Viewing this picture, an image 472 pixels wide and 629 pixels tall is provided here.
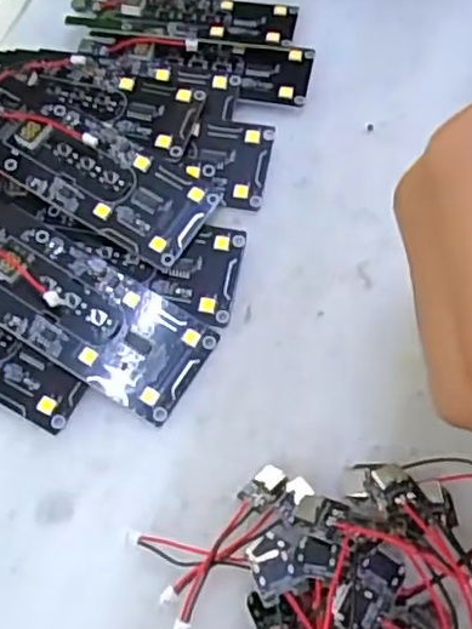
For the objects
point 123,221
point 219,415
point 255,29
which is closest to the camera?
point 219,415

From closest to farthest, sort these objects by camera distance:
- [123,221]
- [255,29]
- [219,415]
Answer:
[219,415]
[123,221]
[255,29]

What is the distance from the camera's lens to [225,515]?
0.217 meters

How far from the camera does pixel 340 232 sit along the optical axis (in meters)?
0.265

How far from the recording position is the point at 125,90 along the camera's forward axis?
0.285 meters

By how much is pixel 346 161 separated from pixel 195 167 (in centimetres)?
5.9

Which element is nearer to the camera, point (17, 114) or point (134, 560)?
point (134, 560)

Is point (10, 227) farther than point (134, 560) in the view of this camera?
Yes

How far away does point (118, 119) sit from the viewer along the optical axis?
10.93 inches

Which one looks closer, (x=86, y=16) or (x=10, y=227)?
(x=10, y=227)

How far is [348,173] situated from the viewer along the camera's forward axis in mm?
277

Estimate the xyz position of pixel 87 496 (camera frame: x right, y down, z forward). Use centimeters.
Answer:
(-4.5, 5.5, 22.1)

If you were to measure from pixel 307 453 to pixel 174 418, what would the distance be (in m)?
0.043

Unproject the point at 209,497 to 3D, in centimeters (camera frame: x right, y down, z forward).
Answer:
(-0.8, 5.5, 22.0)

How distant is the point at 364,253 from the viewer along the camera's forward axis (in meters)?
0.259

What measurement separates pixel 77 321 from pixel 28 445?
42 mm

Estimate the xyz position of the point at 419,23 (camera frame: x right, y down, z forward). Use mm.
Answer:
(81, -129, 317)

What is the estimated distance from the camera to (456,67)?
306 mm

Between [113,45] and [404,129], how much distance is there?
130 mm

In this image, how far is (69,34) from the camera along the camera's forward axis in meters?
0.311

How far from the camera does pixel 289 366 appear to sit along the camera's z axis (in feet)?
0.790

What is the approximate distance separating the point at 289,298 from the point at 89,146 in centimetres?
9.3

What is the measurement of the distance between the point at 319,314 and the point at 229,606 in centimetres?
9.7
